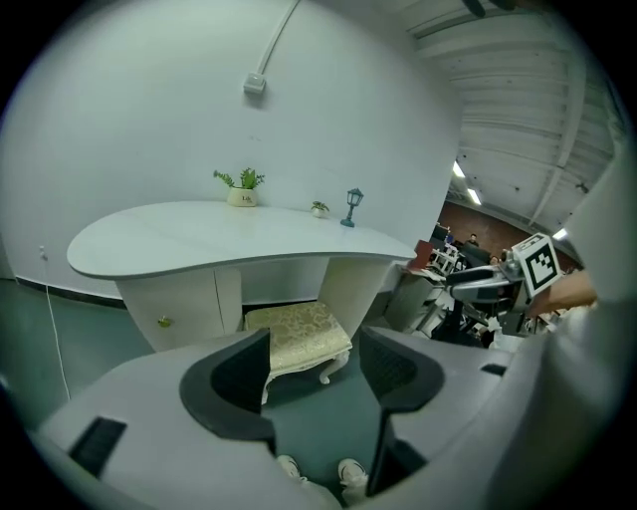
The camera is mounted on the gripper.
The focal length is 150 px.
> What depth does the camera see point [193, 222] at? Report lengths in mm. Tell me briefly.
Seen from the camera, point [193, 222] lies at a depth of 332 millimetres.
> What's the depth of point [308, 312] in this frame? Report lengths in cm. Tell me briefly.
The camera sees point [308, 312] at a depth of 61.5 centimetres.
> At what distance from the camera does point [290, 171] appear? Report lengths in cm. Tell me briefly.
The distance from the camera to point [290, 171] is 71.5 centimetres.
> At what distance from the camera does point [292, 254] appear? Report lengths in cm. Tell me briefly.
From the viewpoint of this photo, point [292, 254] is 30.8 centimetres away.
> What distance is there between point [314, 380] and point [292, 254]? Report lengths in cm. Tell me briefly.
Point [292, 254] lies at a distance from point [314, 380] of about 80.7 centimetres.
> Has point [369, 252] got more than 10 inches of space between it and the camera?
yep
